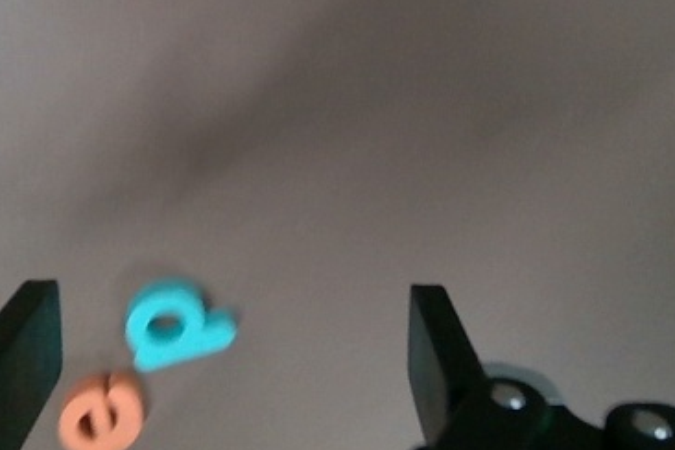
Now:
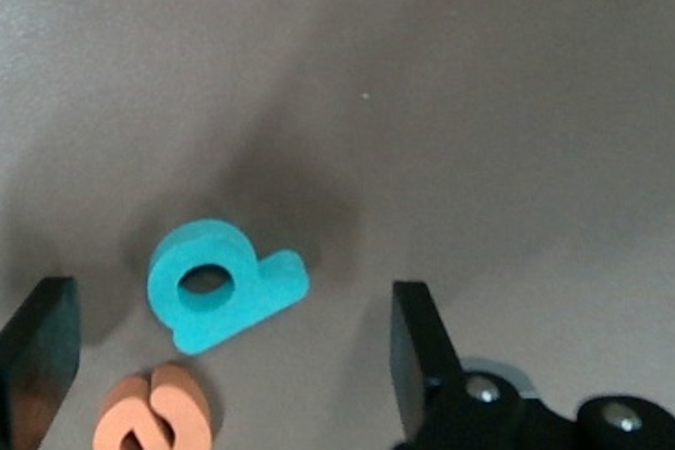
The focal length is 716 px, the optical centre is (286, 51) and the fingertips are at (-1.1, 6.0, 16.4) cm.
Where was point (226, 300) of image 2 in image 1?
[176, 339]
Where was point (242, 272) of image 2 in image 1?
[191, 324]
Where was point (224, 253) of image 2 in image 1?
[183, 310]
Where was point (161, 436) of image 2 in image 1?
[107, 419]
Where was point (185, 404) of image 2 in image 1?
[129, 402]
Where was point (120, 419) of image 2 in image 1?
[82, 404]
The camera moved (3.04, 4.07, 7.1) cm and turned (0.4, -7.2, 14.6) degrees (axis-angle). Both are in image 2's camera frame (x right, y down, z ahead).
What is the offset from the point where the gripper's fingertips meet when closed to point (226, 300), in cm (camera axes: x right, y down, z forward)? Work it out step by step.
In image 1: (176, 339)
Lens distortion: small
Without the rotation = (176, 339) rotated by (-0.4, 7.2, -14.6) degrees = (342, 350)
Disparity in x = 342 - 226 = 116 px
Pixels from centre = 342 - 286 = 56 px
Depth = (focal length * move right - pixels from centre * move ahead) / disparity = (716 * 3.04 - 56 * 7.1) / 116 = (2176.64 - 397.6) / 116 = 1779.04 / 116 = 15.3 cm
Right of the camera = (x - centre x) * depth / focal length = (226 - 286) * 15.3 / 716 = -1.3 cm
Down from the camera = (y - centre y) * depth / focal length = (300 - 51) * 15.3 / 716 = 5.3 cm
From the fingertips = (right, down, depth) - fingertips = (-1.3, 5.3, 15.3) - (-1.1, 6.0, 16.4) = (-0.2, -0.7, -1.1) cm
Between the fingers? yes
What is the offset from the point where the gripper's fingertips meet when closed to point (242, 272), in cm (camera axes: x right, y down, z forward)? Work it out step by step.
In image 1: (191, 324)
Lens distortion: small
Without the rotation = (191, 324) rotated by (-0.4, 7.2, -14.6) degrees = (353, 333)
Disparity in x = 353 - 242 = 111 px
Pixels from centre = 353 - 286 = 67 px
Depth = (focal length * move right - pixels from centre * move ahead) / disparity = (716 * 3.04 - 67 * 7.1) / 111 = (2176.64 - 475.7) / 111 = 1700.94 / 111 = 15.3 cm
Right of the camera = (x - centre x) * depth / focal length = (242 - 286) * 15.3 / 716 = -0.9 cm
Down from the camera = (y - centre y) * depth / focal length = (272 - 51) * 15.3 / 716 = 4.7 cm
From the fingertips = (right, down, depth) - fingertips = (-0.9, 4.7, 15.3) - (-1.1, 6.0, 16.4) = (0.2, -1.3, -1.1) cm
Between the fingers? maybe
